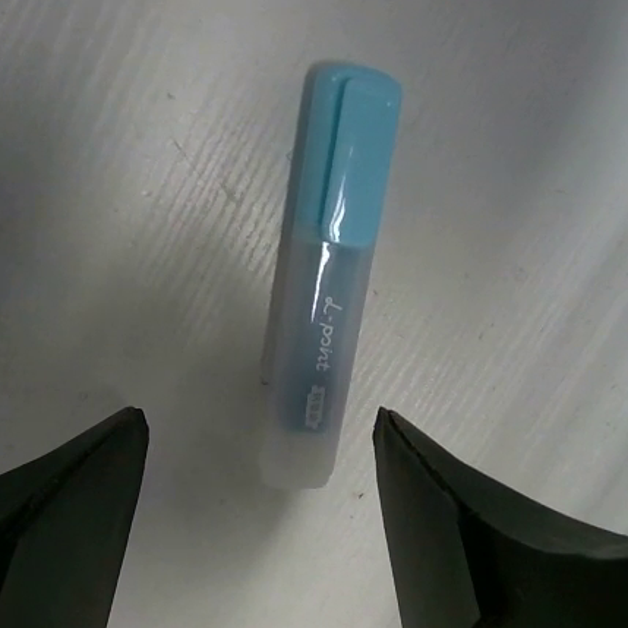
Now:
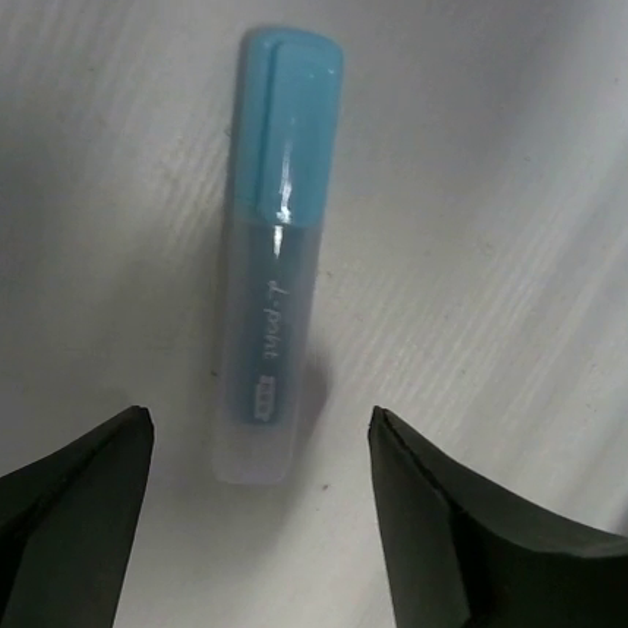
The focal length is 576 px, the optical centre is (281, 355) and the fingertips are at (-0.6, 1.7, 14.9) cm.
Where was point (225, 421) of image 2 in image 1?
[275, 429]
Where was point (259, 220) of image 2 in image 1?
[320, 240]
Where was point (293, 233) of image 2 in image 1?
[349, 253]
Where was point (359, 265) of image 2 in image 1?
[403, 285]
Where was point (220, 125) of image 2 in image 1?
[283, 150]
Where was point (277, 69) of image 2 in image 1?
[343, 102]
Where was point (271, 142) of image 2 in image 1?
[334, 169]
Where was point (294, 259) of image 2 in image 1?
[349, 278]
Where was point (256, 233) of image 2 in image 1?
[315, 252]
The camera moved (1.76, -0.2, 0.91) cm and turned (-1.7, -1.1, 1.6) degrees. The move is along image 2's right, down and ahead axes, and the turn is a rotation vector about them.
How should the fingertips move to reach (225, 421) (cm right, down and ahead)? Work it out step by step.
In image 1: (275, 429)
Lens distortion: small
Corrected for the turn = (275, 429) rotated by (1.7, 1.1, -1.6) degrees = (288, 412)
Disparity in x = 288 - 225 = 63 px
Pixels from centre = 288 - 281 = 7 px
Depth = (focal length * move right - pixels from centre * move ahead) / disparity = (576 * 1.76 - 7 * 0.91) / 63 = (1013.76 - 6.37) / 63 = 1007.39 / 63 = 16.0 cm
Right of the camera = (x - centre x) * depth / focal length = (225 - 281) * 16.0 / 576 = -1.6 cm
Down from the camera = (y - centre y) * depth / focal length = (421 - 355) * 16.0 / 576 = 1.8 cm
Offset = (right, down, depth) - fingertips = (-1.6, 1.8, 16.0) - (-0.6, 1.7, 14.9) = (-1.0, 0.1, 1.1) cm
Between the fingers? yes
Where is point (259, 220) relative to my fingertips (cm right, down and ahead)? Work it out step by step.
In image 1: (320, 240)
Lens distortion: small
Corrected for the turn = (320, 240) rotated by (1.7, 1.1, -1.6) degrees = (328, 221)
Disparity in x = 328 - 259 = 69 px
Pixels from centre = 328 - 281 = 47 px
Depth = (focal length * move right - pixels from centre * move ahead) / disparity = (576 * 1.76 - 47 * 0.91) / 69 = (1013.76 - 42.77) / 69 = 970.99 / 69 = 14.1 cm
Right of the camera = (x - centre x) * depth / focal length = (259 - 281) * 14.1 / 576 = -0.5 cm
Down from the camera = (y - centre y) * depth / focal length = (220 - 355) * 14.1 / 576 = -3.3 cm
Offset = (right, down, depth) - fingertips = (-0.5, -3.3, 14.1) - (-0.6, 1.7, 14.9) = (0.1, -5.0, -0.8) cm
Between the fingers? no
